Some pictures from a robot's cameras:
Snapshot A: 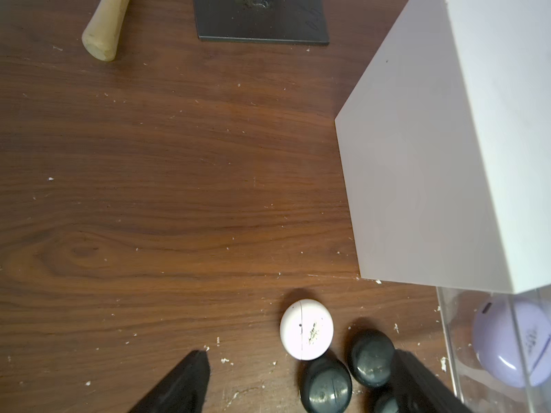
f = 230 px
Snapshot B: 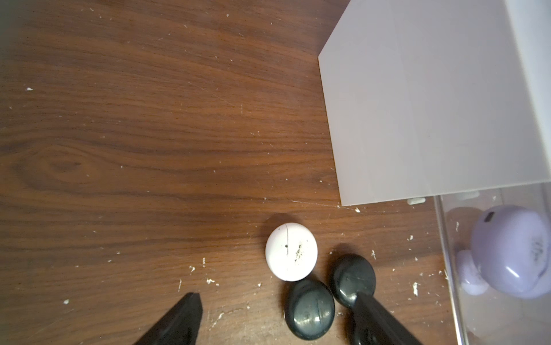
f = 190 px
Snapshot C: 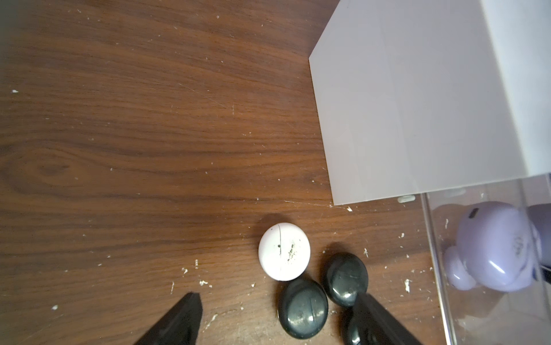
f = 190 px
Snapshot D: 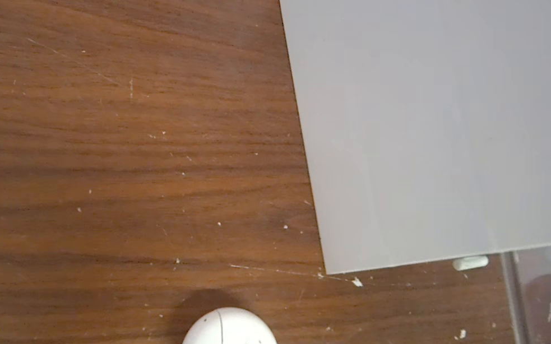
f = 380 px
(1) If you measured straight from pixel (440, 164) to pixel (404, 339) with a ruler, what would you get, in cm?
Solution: 12.6
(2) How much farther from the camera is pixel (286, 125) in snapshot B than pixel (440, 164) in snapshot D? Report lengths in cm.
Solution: 5.5
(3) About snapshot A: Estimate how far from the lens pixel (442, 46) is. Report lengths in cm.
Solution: 12.2
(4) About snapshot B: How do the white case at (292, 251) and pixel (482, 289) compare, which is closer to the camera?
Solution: white case at (292, 251)
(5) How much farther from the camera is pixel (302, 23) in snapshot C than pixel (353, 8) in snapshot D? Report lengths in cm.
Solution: 4.2
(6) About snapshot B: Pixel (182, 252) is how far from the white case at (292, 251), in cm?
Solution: 9.5
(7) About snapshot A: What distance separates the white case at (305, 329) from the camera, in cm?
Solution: 19.6
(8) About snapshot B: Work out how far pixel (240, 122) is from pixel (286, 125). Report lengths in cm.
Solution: 4.8
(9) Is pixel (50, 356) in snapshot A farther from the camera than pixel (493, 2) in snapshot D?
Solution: yes
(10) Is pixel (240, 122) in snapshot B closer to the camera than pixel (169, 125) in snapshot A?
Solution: yes
